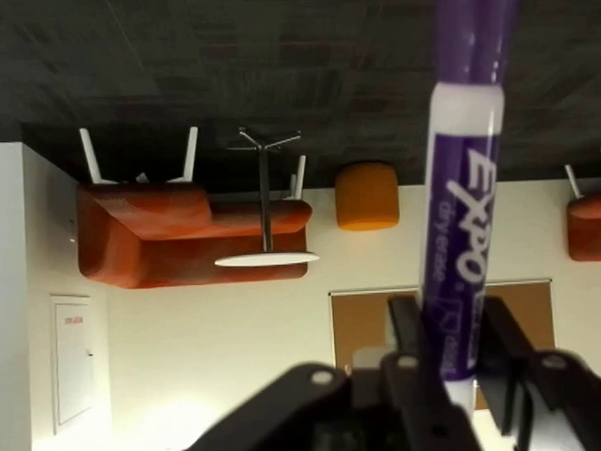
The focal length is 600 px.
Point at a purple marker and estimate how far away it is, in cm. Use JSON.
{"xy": [455, 218], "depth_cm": 13.6}
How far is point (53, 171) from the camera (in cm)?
363.0
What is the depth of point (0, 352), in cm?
308.1
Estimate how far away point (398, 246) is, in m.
4.758
